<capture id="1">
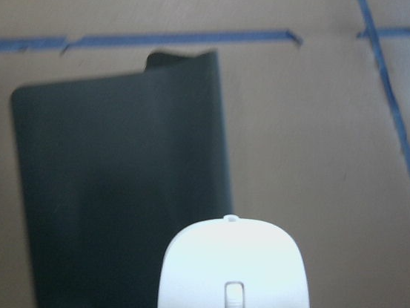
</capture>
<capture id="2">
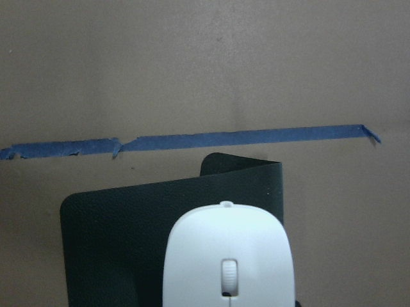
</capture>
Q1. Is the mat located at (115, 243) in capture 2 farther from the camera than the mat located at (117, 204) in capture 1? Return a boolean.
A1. False

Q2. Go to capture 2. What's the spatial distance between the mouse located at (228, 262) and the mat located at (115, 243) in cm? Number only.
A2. 9.2

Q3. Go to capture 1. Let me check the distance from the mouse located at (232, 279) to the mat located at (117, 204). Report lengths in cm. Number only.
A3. 11.7

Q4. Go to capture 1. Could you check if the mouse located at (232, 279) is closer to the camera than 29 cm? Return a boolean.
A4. True

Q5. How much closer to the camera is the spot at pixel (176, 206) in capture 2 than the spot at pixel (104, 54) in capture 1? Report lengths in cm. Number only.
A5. 6.1

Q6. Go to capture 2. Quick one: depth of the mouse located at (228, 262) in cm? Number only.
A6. 12.4

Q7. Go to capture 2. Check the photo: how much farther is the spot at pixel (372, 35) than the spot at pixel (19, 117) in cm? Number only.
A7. 4.3

